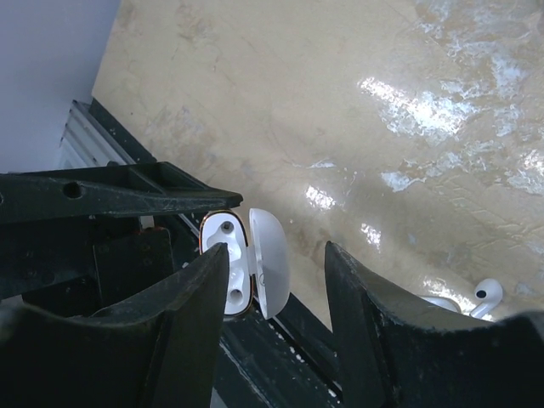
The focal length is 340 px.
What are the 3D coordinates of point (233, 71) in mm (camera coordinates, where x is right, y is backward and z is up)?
(-52, -379, 156)

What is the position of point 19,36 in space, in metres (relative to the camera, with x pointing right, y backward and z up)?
(-0.396, -0.506, 0.265)

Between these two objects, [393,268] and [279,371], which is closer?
[393,268]

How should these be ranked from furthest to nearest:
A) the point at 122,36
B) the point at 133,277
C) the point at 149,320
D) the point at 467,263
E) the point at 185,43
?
the point at 122,36
the point at 185,43
the point at 467,263
the point at 133,277
the point at 149,320

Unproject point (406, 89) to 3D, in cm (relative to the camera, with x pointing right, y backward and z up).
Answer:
(10.2, -26.4, 9.5)

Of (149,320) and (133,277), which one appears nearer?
(149,320)

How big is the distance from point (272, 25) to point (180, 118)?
165 mm

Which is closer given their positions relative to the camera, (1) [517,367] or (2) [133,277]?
(1) [517,367]

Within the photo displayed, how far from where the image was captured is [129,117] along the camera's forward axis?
0.51 metres

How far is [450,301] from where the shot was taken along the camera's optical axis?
23.9 centimetres

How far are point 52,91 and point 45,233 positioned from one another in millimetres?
528

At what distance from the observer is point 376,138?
10.90 inches

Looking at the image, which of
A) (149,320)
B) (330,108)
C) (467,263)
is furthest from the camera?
(330,108)

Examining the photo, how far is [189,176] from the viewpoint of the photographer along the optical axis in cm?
20.1

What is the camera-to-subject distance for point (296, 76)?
327 mm

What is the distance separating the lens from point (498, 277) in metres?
0.22

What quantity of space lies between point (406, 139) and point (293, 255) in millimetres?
144

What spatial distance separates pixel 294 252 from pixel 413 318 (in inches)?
10.12

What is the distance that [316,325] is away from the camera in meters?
0.30

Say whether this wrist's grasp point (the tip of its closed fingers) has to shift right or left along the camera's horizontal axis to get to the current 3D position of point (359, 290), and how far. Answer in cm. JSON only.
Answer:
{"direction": "right", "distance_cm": 2.3}

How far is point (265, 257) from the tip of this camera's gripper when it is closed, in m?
0.006

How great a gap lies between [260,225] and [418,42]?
0.694ft

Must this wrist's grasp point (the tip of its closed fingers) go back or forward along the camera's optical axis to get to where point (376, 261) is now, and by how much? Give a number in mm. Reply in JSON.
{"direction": "forward", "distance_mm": 124}

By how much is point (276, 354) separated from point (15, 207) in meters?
0.25

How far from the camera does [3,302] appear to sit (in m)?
0.16

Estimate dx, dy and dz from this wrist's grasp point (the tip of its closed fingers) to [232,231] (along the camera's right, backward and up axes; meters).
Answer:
(-0.020, -0.009, 0.007)

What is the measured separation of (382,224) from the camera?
0.892ft
